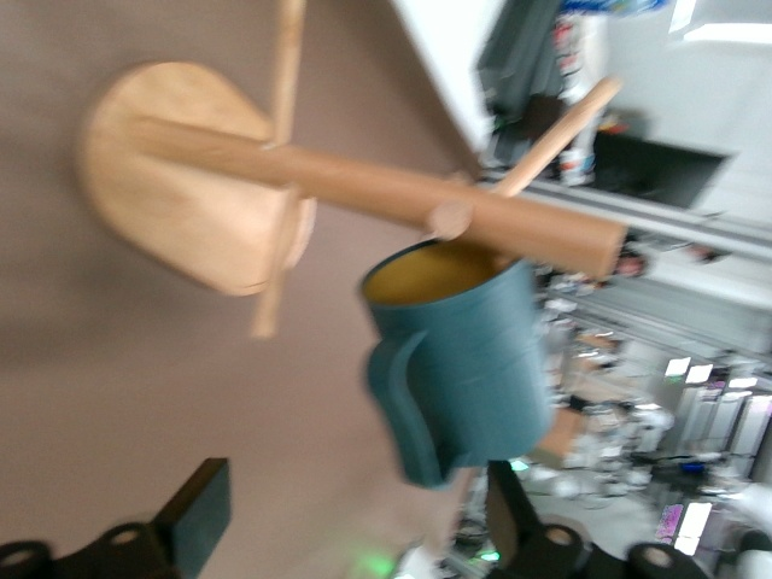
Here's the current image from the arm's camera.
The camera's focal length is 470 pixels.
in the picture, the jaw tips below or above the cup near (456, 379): below
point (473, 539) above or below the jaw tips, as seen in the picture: below
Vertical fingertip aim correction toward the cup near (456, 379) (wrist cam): up
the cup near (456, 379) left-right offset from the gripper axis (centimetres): 3.9 to the right
